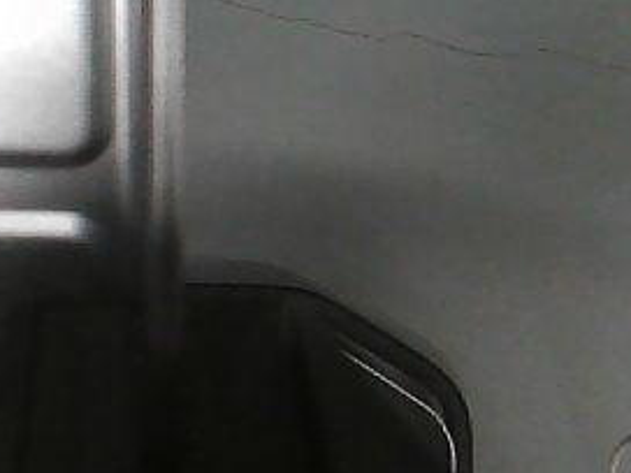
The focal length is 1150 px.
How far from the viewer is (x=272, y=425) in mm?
96

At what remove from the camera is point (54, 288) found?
118mm

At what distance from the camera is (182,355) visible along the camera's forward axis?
10.4cm

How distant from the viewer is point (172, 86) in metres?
0.110

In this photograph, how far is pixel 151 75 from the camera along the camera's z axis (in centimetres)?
11.0

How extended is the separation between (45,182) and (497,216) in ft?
2.905

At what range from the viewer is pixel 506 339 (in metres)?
1.006

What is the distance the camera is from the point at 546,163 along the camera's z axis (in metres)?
0.981

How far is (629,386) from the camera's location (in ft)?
3.370

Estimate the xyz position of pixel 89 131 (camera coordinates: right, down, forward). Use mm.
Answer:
(-22, -10, 113)

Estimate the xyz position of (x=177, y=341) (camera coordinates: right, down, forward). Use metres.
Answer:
(-0.012, 0.010, 0.105)

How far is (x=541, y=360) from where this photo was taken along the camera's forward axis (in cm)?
101.5

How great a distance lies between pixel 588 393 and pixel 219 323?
0.953m

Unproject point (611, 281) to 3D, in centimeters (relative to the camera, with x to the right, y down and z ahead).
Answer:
(23.9, 3.3, 100.9)

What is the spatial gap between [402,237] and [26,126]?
87.0 cm
